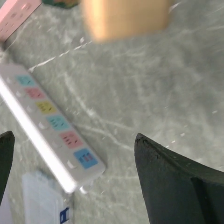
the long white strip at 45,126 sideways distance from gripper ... left by 5.7 cm
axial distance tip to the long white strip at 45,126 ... 11.6 cm
